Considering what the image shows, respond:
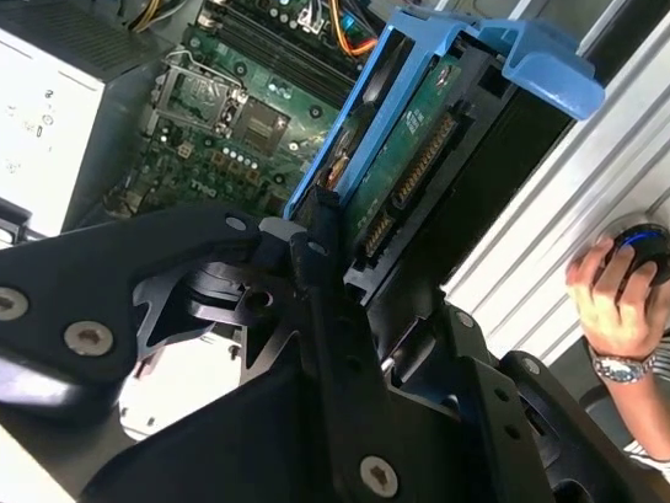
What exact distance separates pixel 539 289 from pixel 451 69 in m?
0.499

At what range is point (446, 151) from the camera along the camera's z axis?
0.117m

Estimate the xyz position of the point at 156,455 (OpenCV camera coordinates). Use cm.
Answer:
(-2.2, 2.5, 6.0)

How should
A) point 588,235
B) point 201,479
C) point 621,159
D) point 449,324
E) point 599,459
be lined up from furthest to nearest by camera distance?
point 588,235
point 621,159
point 449,324
point 599,459
point 201,479

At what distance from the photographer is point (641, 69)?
44.2 cm

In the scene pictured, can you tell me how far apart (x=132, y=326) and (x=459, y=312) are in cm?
8.5

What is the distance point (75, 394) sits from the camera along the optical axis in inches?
2.43

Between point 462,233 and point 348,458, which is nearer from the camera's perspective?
point 348,458

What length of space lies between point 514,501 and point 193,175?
453 mm

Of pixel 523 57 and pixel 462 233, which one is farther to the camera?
pixel 462 233

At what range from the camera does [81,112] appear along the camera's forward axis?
308mm

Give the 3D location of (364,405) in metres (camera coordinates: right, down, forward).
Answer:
(0.004, 0.023, 0.073)

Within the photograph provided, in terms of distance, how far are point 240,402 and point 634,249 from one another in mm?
529

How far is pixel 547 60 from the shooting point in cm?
10.1

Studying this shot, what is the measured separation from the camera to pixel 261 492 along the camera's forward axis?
6.1 centimetres

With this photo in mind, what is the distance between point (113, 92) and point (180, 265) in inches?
10.97

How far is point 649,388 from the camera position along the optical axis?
0.603 m

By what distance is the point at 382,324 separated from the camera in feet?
0.445

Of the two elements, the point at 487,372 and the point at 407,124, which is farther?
the point at 407,124

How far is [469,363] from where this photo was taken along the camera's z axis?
10.1 cm

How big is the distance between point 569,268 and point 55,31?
20.73 inches

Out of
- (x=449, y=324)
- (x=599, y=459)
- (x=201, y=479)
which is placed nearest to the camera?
(x=201, y=479)

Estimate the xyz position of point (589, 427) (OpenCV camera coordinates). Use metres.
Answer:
(0.054, 0.038, 0.103)
